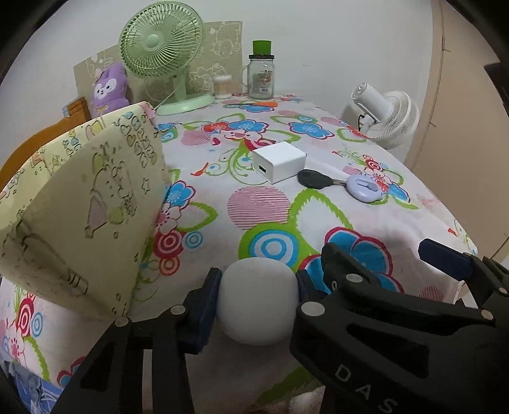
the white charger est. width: 2in
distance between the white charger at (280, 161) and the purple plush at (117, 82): 23in
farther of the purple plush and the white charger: the purple plush
